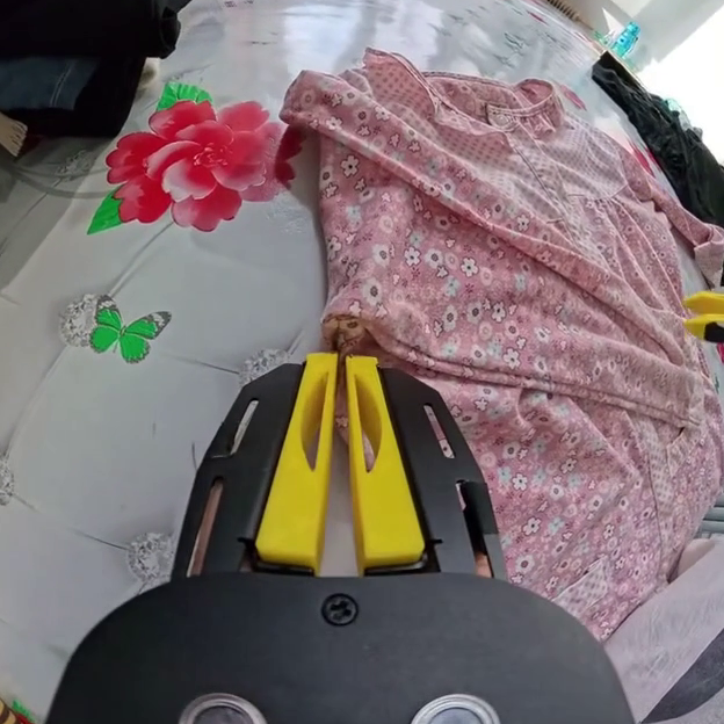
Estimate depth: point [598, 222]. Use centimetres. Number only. 26.0
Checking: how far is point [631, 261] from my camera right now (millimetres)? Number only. 263
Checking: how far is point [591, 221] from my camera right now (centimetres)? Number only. 25.6
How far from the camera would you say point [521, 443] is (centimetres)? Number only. 19.4
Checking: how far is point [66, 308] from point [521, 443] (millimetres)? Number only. 293
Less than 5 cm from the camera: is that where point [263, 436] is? no
